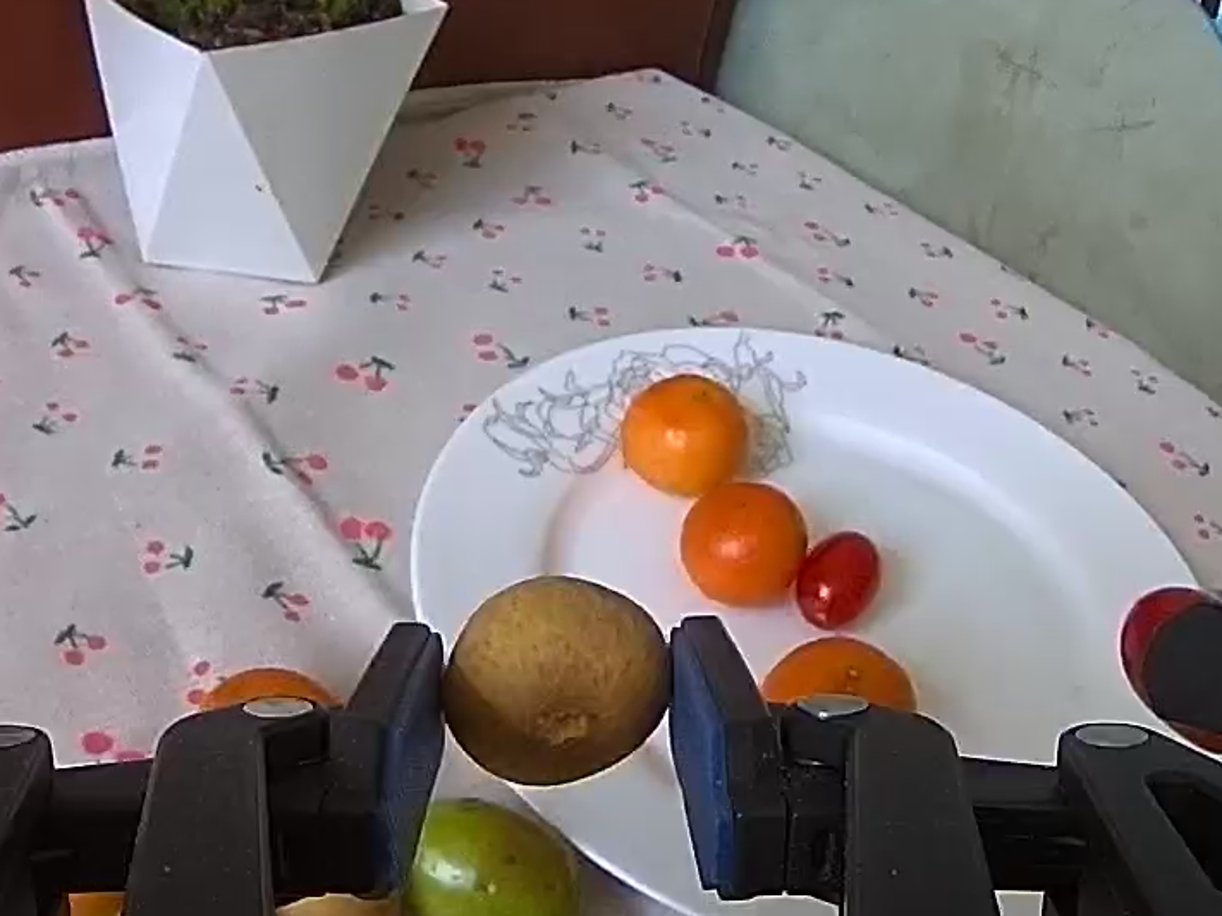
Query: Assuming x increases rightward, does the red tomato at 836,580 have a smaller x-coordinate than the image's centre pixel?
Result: no
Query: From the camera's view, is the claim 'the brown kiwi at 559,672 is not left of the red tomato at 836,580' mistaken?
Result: yes
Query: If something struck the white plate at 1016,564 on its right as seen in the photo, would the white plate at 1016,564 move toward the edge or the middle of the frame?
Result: the middle
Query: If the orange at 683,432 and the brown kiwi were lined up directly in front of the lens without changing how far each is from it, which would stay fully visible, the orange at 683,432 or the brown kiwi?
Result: the brown kiwi
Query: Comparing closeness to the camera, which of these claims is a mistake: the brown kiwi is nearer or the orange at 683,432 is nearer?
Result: the orange is nearer
